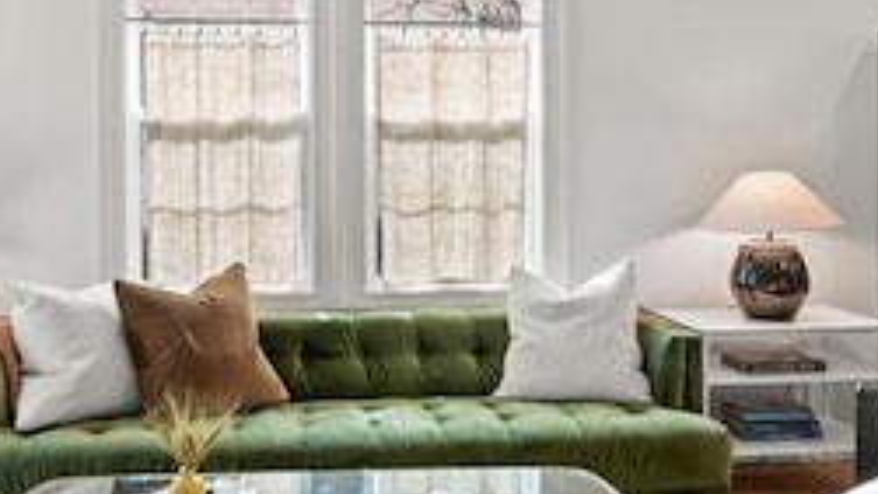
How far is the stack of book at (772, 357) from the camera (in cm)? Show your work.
Opposite edges: (718, 360), (825, 360)
Real size ≈ 39.6 cm
Size in pixels = 825 − 718 = 107 px
Focal length ≈ 1080 px
Depth = focal length × real size ÷ size in pixels = 1080 × 39.6 ÷ 107 = 399.7 cm
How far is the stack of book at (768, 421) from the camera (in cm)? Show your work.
Opposite edges: (715, 418), (817, 418)
Real size ≈ 36.6 cm
Size in pixels = 817 − 715 = 102 px
Depth = focal length × real size ÷ size in pixels = 1080 × 36.6 ÷ 102 = 387.5 cm
